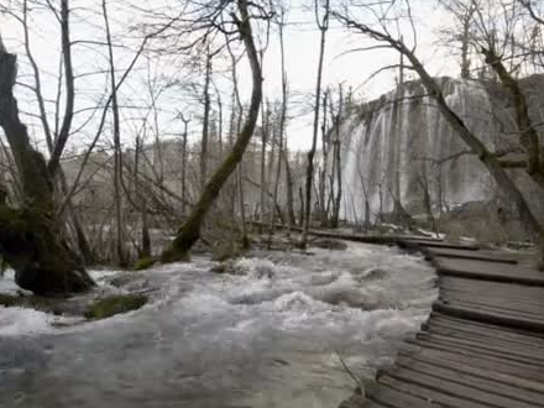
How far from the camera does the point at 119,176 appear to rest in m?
7.36

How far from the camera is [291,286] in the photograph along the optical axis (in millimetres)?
5519

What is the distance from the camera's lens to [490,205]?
1453 centimetres

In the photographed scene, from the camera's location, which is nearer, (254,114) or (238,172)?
(254,114)

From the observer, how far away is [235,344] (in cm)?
331

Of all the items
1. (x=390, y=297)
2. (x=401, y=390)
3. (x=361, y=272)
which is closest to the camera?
(x=401, y=390)

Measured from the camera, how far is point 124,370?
280cm

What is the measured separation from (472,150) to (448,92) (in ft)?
54.0

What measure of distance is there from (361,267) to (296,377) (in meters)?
4.83

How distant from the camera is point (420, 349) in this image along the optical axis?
7.67ft

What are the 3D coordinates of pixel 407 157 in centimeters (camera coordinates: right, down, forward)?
(810, -276, 2145)

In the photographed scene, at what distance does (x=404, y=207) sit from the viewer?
22552 mm

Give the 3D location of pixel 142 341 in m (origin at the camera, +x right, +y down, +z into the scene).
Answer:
(-1.15, 1.24, 3.36)

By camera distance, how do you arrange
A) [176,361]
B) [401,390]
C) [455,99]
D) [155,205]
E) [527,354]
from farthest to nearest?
[455,99] → [155,205] → [176,361] → [527,354] → [401,390]

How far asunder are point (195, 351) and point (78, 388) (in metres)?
0.90

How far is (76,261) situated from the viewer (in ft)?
16.7

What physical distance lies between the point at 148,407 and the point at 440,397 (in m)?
1.68

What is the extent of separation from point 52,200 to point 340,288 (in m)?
4.07

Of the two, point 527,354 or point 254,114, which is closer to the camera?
point 527,354

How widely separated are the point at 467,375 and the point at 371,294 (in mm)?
3189

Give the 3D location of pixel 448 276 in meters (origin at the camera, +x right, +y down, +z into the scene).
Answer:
(2.47, 1.01, 5.00)

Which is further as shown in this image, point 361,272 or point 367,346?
point 361,272

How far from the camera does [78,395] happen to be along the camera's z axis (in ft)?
7.98
